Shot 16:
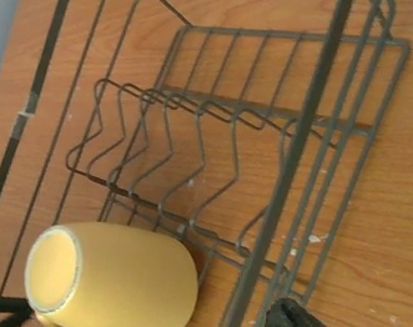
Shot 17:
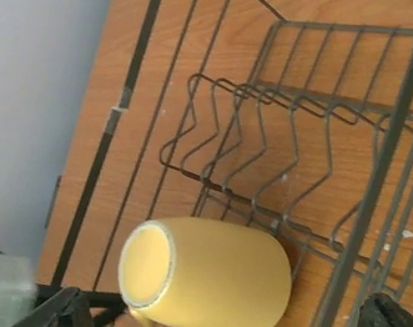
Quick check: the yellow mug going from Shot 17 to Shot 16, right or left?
Left.
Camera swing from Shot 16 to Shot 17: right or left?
Left.
